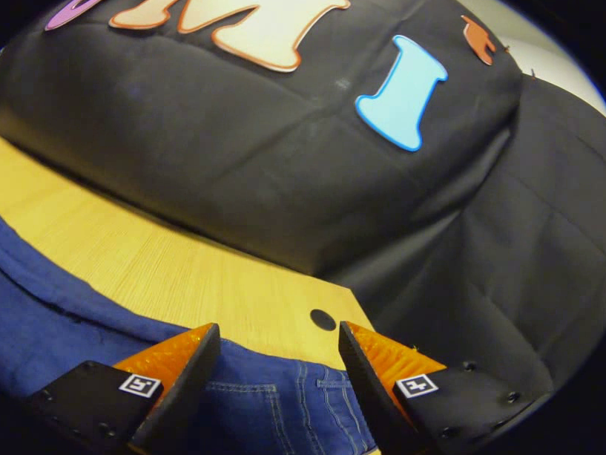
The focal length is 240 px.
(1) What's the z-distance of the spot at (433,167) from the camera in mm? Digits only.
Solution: 470
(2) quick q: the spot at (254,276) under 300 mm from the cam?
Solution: No.
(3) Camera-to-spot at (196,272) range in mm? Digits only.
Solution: 335
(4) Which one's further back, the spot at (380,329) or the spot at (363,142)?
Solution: spot at (380,329)
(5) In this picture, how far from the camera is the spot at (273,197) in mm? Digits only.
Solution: 403
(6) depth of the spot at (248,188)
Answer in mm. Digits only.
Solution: 382
